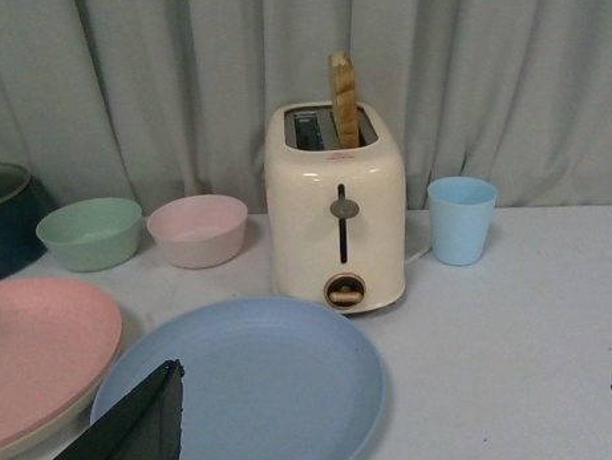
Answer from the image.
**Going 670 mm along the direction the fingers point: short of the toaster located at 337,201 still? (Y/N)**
N.

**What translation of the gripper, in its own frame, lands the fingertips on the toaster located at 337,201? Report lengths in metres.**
Left: 0.006 m, down: 0.124 m and forward: 0.331 m.

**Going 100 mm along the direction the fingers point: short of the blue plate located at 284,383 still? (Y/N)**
Y.

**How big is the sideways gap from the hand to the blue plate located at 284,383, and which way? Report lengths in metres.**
Left: 0.050 m.

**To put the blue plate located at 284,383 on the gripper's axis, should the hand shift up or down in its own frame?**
Down.

